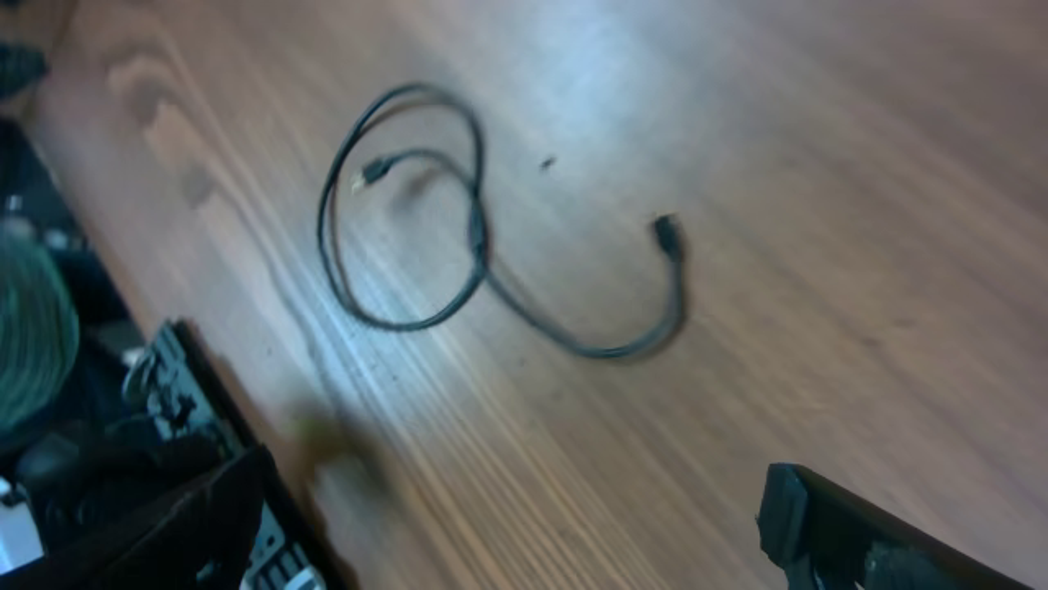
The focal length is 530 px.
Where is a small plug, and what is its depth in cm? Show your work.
Position in the image: (664, 226)
Endpoints: (661, 215), (674, 259)
Size in pixels = sqrt((674 - 661)^2 + (259 - 215)^2) = 46 px
Actual size: about 2.9 cm
Depth = focal length * actual size / size in pixels = 530 * 2.9 / 46 = 33.4 cm
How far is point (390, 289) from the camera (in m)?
0.420
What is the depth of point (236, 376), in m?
0.490
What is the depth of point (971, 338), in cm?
27.0
